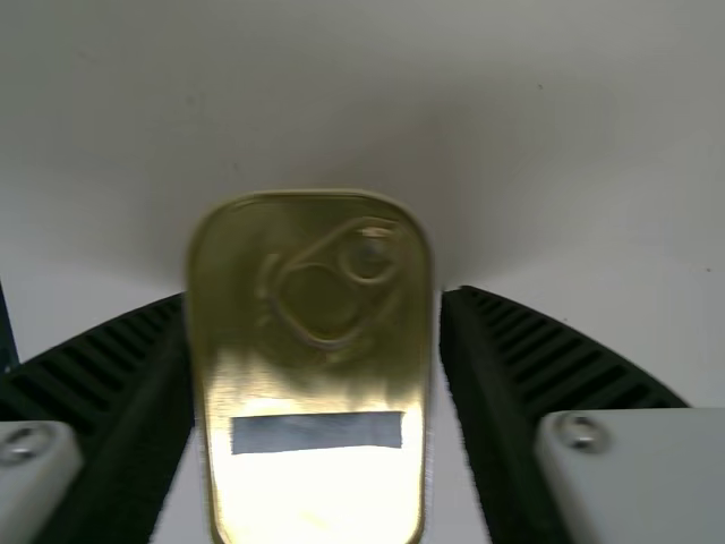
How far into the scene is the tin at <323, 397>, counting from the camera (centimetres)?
around 11.0 centimetres
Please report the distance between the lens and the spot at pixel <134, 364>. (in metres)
around 0.086 metres
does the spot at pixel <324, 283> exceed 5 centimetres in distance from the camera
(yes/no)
yes
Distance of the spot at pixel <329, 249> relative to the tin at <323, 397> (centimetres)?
around 3.7 centimetres
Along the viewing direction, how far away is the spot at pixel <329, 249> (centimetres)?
around 10.3 centimetres
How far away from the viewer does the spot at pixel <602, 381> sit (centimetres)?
around 7.7 centimetres
